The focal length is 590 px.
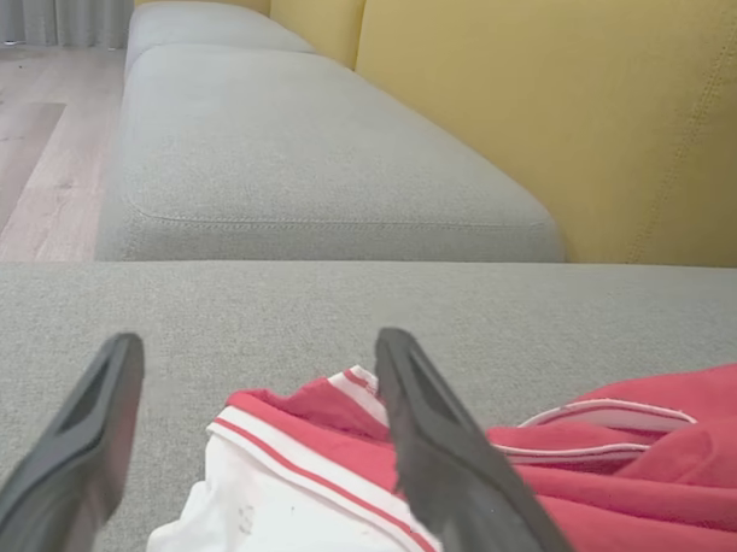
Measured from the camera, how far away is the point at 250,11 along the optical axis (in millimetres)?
2546

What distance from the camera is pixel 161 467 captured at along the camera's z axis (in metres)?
0.254

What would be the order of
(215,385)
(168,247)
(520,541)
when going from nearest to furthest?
(520,541) < (215,385) < (168,247)

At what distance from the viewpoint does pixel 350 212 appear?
67.8 cm

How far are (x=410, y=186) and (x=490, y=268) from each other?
0.242 metres

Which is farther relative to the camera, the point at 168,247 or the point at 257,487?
the point at 168,247

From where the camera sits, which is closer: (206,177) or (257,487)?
(257,487)

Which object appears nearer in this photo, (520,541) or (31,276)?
(520,541)

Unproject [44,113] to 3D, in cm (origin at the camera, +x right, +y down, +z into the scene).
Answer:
(-116.4, -59.5, 197.2)

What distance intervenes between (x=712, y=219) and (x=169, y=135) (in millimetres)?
669

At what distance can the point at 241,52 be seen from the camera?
1.358 meters

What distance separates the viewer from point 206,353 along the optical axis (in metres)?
0.332

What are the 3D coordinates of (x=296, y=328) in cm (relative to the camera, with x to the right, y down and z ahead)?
(-4.6, 3.3, 37.3)

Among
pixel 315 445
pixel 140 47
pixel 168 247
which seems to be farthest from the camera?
pixel 140 47

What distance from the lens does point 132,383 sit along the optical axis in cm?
9.1

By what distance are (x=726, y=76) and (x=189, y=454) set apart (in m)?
0.677

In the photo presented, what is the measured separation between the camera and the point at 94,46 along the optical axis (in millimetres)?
3296

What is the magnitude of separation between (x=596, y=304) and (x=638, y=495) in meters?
0.264

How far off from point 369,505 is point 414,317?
7.91 inches

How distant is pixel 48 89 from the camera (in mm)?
2287

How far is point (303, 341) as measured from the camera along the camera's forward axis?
360mm

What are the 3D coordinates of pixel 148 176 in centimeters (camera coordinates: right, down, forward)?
(-25.7, -11.8, 66.4)

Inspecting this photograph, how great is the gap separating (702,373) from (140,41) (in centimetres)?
177.9
